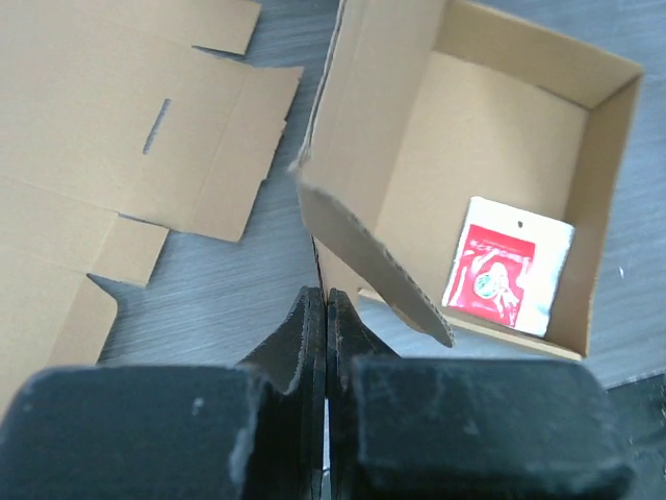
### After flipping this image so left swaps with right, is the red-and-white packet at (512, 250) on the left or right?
left

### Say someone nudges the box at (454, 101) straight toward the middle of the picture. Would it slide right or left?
left

